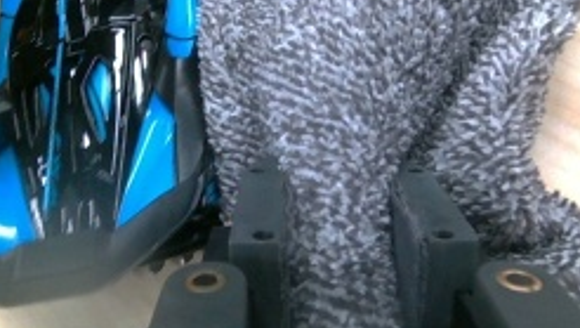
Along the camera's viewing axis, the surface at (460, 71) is 8.8 centimeters out.
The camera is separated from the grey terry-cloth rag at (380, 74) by 8.1 centimeters.
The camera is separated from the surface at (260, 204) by 7.6 centimeters.
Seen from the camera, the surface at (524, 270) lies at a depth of 6.8 centimeters.
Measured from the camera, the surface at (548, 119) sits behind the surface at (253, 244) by 6.0 centimeters.
